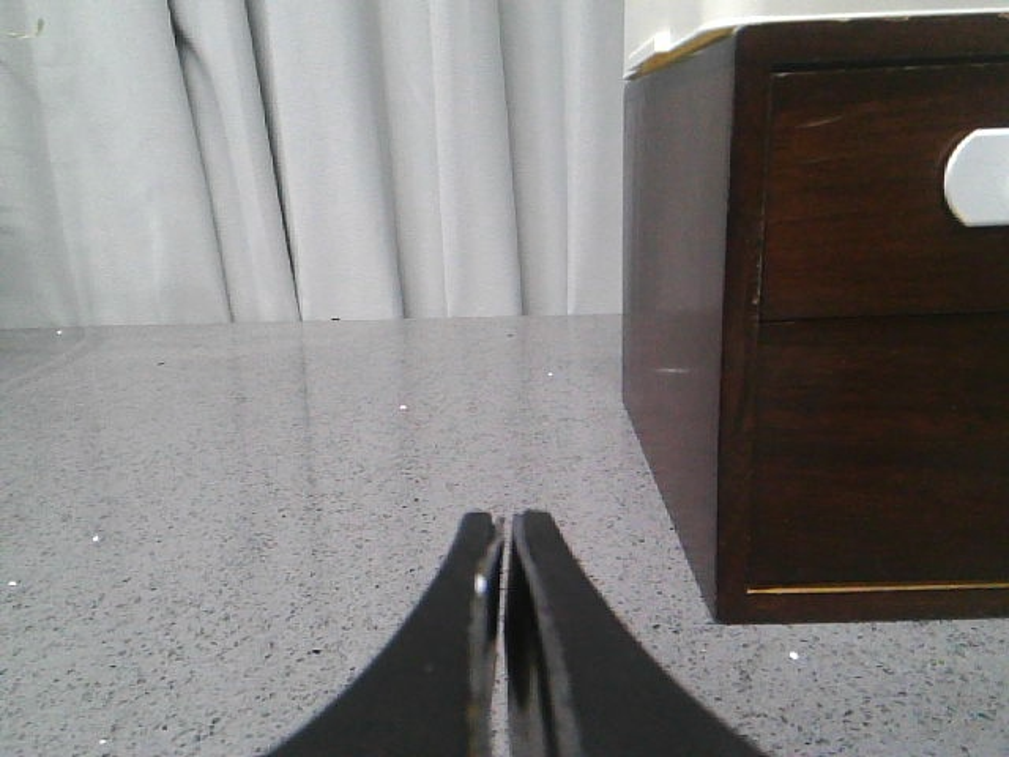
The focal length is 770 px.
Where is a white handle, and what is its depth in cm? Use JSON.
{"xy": [978, 175], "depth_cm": 24.6}
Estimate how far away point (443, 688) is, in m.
0.070
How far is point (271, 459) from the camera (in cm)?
45.9
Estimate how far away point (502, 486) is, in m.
0.414
